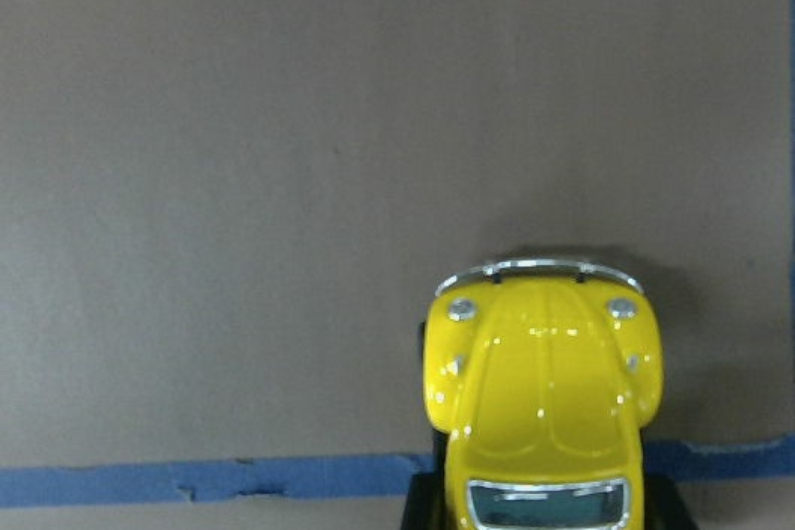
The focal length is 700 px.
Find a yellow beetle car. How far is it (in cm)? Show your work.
Location: (544, 353)
Endpoints: (446, 441), (639, 441)
Apparent span = 639 - 446 = 193 px
Physical span ≈ 3.5 cm
Distance = focal length * physical span / apparent span = 700 * 3.5 / 193 = 12.7 cm
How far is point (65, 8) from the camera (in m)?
0.154
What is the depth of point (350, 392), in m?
0.164
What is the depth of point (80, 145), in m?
0.158
